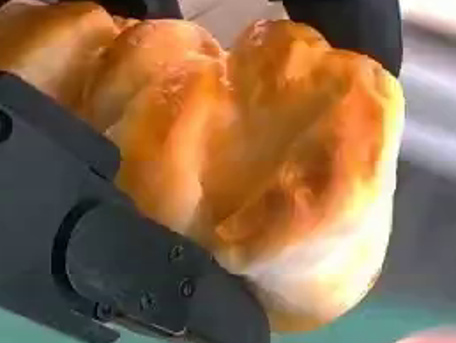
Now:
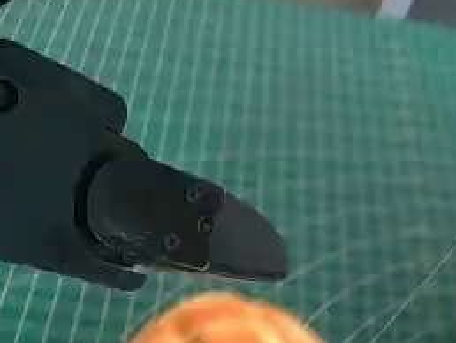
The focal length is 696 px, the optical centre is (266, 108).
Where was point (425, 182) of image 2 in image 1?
out of view
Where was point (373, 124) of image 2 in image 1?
out of view
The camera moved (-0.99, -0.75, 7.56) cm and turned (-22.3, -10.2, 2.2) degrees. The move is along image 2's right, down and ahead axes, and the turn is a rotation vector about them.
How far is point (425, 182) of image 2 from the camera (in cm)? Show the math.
Match in image 1: out of view, so can't triangulate
Depth by eye ≈ 34.6 cm
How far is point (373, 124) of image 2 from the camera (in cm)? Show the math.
Match in image 1: out of view, so can't triangulate
Depth by eye ≈ 37.0 cm
